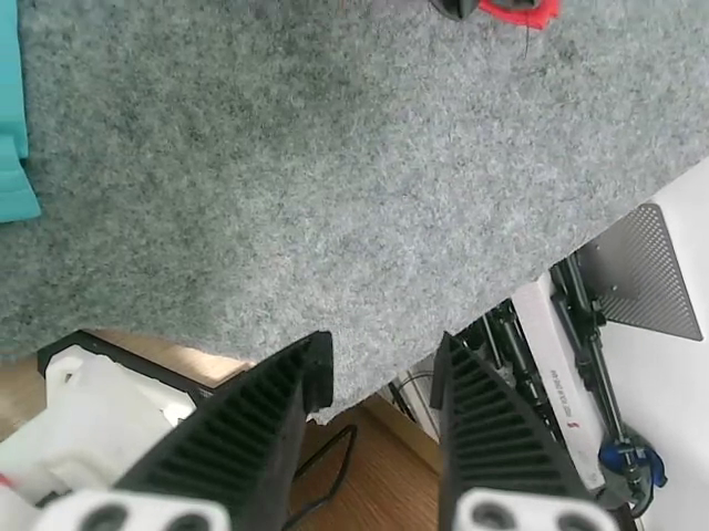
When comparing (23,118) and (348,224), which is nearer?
(23,118)

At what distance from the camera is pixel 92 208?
0.18 metres

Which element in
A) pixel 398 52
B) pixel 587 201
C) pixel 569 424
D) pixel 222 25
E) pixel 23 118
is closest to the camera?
pixel 23 118

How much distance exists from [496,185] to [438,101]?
0.173 feet

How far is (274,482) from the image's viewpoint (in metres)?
0.09

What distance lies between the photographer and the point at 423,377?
1.02m

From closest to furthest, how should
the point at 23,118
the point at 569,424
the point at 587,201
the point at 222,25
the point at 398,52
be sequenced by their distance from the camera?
the point at 23,118 → the point at 222,25 → the point at 398,52 → the point at 587,201 → the point at 569,424

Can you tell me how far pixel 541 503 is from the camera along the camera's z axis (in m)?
0.08

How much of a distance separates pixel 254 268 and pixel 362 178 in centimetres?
6.2

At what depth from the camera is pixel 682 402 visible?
903 mm

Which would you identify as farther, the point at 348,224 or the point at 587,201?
the point at 587,201

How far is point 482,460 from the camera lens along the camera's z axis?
87 millimetres

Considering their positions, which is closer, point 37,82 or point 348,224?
point 37,82

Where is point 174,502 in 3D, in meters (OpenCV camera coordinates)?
(-0.028, 0.035, 0.073)

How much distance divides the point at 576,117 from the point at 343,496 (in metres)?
0.26

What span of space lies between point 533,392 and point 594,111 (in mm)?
894

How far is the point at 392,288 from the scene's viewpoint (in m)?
0.24

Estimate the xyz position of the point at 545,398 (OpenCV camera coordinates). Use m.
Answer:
(0.383, 0.283, 1.068)

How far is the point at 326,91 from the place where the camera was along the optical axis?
0.21 meters

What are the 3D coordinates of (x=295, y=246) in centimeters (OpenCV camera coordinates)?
(-3.0, -0.9, 21.6)

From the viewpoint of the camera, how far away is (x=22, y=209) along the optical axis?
0.560ft

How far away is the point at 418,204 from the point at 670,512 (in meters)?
1.17

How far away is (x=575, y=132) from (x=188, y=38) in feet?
0.65
